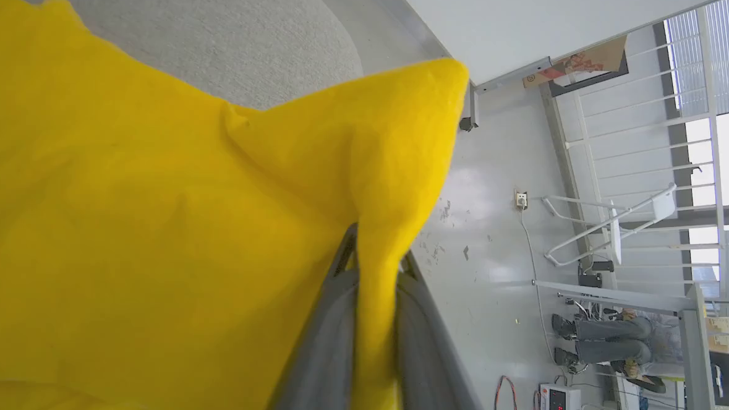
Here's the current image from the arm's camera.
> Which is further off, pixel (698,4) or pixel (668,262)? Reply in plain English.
Pixel (668,262), by depth.
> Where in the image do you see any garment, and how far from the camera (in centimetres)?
(153,229), 10.6cm
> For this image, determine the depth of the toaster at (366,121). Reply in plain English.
I don't see any toaster in this image.
